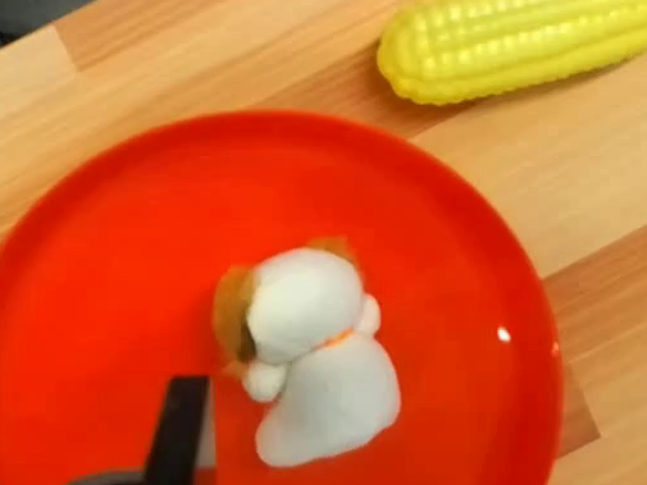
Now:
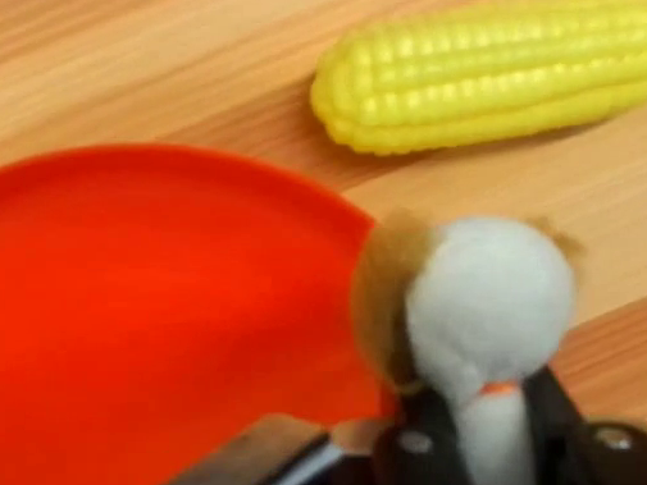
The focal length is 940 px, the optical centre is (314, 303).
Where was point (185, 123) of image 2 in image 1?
[270, 93]
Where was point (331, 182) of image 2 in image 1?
[399, 131]
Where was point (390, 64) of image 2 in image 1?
[443, 28]
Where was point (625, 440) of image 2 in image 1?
on the gripper
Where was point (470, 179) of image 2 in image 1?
[513, 122]
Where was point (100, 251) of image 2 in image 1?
[208, 205]
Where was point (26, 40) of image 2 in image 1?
[135, 33]
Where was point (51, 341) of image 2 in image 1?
[172, 284]
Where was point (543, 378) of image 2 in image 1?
on the gripper
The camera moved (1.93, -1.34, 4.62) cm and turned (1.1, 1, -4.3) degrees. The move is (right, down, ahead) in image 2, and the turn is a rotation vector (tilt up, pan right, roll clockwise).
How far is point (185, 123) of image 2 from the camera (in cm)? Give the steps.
In image 1: (270, 93)
Lens distortion: small
With the camera's turn undone = (270, 93) rotated by (-1.1, -1, 4.3) degrees = (269, 108)
Parallax in x = 269 - 185 = 84 px
Pixels from centre = 269 - 314 = -45 px
Depth = (focal length * move right - pixels from centre * move ahead) / parallax = (940 * 1.93 - (-45) * 4.62) / 84 = (1814.2 - (-207.9)) / 84 = 2022.1 / 84 = 24.1 cm
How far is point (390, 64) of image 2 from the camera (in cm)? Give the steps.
In image 1: (443, 28)
Lens distortion: small
With the camera's turn undone = (443, 28) rotated by (-1.1, -1, 4.3) degrees = (445, 58)
Parallax in x = 445 - 390 = 55 px
Pixels from centre = 445 - 314 = 131 px
Depth = (focal length * move right - pixels from centre * move ahead) / parallax = (940 * 1.93 - 131 * 4.62) / 55 = (1814.2 - 605.22) / 55 = 1208.98 / 55 = 22.0 cm
